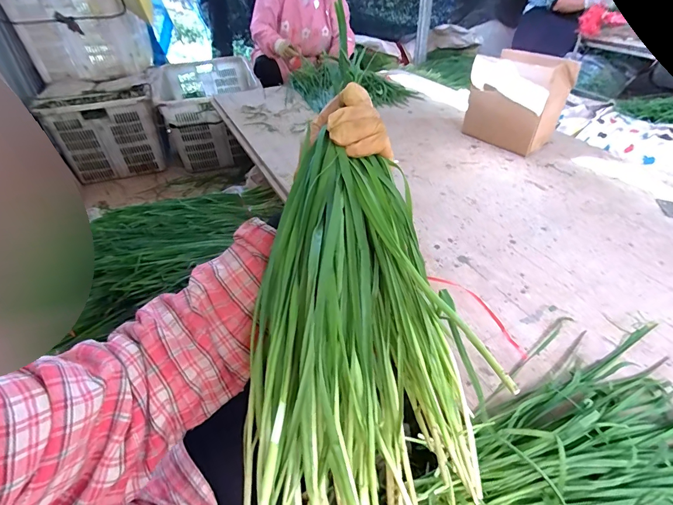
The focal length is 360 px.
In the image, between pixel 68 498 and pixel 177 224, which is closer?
pixel 68 498

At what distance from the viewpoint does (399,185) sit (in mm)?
886

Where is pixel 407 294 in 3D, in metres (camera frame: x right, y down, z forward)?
(0.059, 0.034, 0.299)

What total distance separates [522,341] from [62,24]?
1931 mm

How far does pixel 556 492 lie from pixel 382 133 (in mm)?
395

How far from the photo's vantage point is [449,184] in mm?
905

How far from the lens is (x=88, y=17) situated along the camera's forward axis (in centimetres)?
150.1

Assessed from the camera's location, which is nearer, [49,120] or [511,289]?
[511,289]

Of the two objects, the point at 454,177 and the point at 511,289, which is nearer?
the point at 511,289

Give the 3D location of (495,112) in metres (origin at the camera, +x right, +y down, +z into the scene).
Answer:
(0.456, -0.401, 1.039)

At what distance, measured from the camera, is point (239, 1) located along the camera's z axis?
2201mm

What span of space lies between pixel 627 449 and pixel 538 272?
1.039 feet

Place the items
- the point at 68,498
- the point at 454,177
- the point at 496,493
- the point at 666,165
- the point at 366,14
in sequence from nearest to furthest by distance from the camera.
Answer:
the point at 68,498, the point at 496,493, the point at 454,177, the point at 666,165, the point at 366,14

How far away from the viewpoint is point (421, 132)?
1153 mm

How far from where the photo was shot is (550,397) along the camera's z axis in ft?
1.509

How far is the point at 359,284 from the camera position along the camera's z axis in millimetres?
268

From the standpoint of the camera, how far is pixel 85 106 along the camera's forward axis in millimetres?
1452

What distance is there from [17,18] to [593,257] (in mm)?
2142

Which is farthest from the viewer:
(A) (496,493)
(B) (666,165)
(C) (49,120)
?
(C) (49,120)

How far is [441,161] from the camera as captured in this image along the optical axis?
1.000 metres

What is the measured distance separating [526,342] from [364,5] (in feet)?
8.306

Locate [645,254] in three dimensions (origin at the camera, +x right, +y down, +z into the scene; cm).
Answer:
(58.1, 0.4, 68.2)

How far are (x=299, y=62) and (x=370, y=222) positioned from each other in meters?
1.645
